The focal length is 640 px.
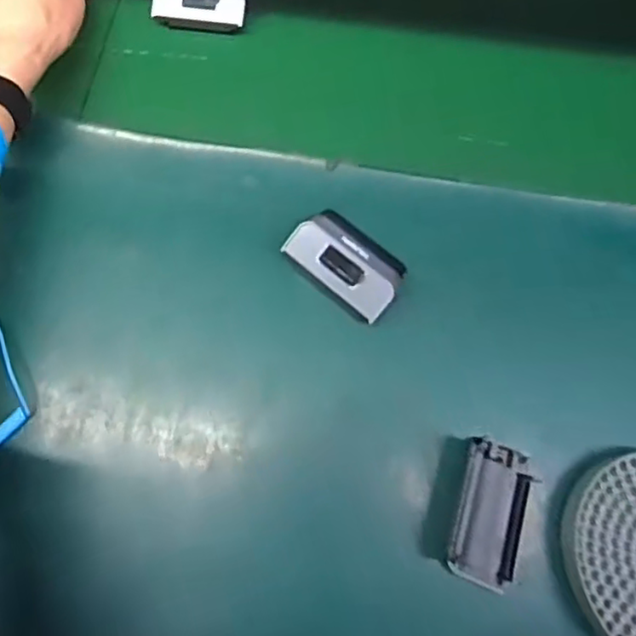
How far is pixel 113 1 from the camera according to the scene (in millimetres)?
497

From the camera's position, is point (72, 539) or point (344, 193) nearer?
point (72, 539)

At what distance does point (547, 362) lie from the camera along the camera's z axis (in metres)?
0.504

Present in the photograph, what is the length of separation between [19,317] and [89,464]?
111mm

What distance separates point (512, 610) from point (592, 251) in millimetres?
232

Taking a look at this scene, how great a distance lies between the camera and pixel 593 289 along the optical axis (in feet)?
1.631

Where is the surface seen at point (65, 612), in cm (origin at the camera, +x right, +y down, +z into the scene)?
(-15.2, 16.9, 40.3)

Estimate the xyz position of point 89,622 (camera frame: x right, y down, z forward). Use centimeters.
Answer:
(-13.7, 17.3, 40.4)

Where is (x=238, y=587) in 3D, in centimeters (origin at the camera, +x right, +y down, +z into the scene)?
(-5.1, 15.1, 41.6)

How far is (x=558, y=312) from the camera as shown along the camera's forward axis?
49.9cm

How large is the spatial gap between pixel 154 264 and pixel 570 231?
293mm

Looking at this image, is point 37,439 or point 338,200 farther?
point 338,200

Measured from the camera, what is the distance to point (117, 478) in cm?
41.9

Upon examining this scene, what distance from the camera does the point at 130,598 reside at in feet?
1.343

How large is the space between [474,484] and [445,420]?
0.062 meters

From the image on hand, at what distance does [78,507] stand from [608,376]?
37.3cm

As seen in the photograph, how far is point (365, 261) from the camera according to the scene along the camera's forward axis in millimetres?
428

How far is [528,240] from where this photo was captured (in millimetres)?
483

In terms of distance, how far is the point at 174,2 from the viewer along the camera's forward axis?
470 millimetres
